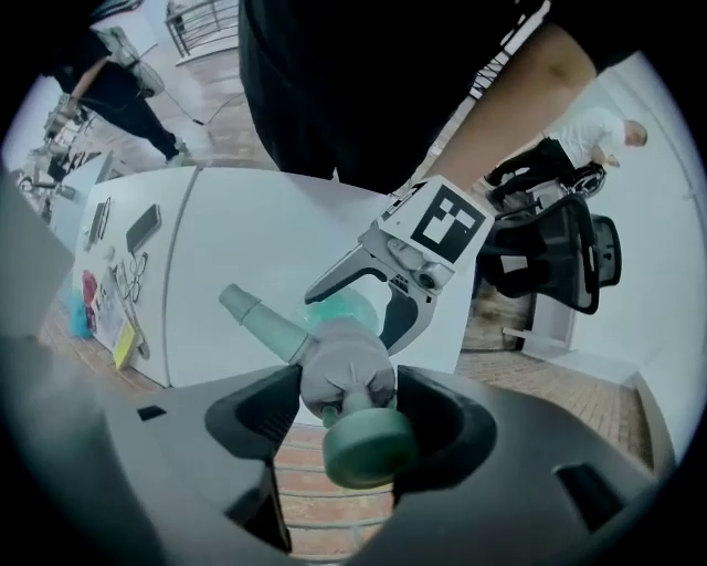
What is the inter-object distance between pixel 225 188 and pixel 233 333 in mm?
342

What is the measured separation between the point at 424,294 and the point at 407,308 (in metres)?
0.035

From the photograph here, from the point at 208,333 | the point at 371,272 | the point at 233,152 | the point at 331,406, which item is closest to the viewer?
the point at 331,406

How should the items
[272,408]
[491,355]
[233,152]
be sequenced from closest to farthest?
1. [272,408]
2. [233,152]
3. [491,355]

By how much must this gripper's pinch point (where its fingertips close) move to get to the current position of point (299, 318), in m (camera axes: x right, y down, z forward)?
(-0.096, 0.013, 0.235)

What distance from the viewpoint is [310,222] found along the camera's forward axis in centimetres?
34.3

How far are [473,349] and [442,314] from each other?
1333 mm

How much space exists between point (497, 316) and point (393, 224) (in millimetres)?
1905

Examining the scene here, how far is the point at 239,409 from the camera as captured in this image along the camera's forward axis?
0.043 m

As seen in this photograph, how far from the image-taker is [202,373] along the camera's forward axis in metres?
0.311

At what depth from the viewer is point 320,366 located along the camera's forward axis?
90mm

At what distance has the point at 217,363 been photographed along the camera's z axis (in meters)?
0.320

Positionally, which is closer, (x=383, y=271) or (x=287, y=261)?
(x=383, y=271)

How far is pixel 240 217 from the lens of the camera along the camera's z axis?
32.0 cm

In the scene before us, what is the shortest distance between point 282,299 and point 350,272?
0.734 ft

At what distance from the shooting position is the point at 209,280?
1.029 ft

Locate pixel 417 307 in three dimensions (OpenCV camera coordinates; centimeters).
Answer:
(7.9, 2.4, 18.6)

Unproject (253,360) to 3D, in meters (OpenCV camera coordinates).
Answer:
(-0.218, 0.168, 0.335)

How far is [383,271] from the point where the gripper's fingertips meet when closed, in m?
0.105

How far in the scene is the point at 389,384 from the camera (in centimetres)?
9.6

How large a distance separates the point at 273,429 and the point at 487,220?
0.205 m

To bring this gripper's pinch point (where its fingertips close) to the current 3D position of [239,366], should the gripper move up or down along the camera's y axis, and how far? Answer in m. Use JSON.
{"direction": "down", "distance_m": 0.132}

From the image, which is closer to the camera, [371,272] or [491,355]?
[371,272]

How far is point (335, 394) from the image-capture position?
8.7cm

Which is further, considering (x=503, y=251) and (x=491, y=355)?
(x=491, y=355)

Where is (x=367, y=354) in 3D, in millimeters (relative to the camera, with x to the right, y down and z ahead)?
(10, 38, 91)

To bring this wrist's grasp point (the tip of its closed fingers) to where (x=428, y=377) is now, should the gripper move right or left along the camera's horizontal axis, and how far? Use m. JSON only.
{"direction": "right", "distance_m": 0.043}
